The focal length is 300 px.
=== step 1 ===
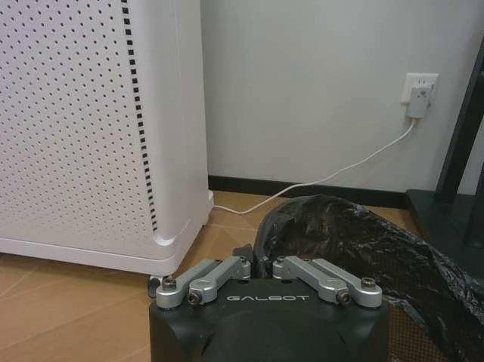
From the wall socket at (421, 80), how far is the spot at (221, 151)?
around 25.4 inches
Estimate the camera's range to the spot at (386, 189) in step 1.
around 39.0 inches
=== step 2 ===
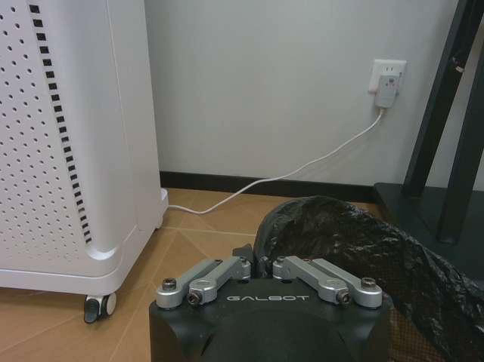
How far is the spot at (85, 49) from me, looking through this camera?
around 14.9 inches
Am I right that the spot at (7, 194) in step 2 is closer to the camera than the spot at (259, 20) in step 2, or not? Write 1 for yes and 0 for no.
1
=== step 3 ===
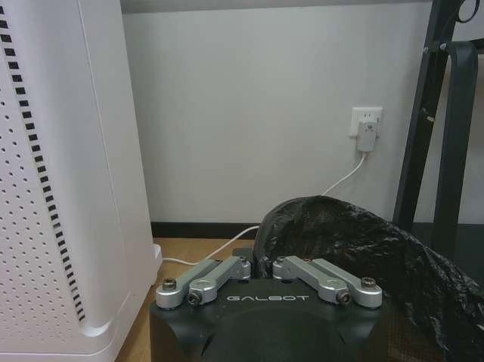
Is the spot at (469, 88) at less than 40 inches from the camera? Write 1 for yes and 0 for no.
1
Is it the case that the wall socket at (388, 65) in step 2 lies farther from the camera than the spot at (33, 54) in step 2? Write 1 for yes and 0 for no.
1
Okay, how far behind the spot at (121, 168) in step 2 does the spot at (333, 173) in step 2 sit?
around 17.1 inches
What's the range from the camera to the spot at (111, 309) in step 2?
around 21.1 inches
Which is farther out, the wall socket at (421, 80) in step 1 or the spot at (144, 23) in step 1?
the wall socket at (421, 80) in step 1
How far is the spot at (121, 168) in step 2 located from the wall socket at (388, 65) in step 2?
around 28.2 inches
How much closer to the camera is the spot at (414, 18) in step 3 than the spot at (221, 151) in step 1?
12.6 inches
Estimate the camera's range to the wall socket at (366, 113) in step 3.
around 32.6 inches
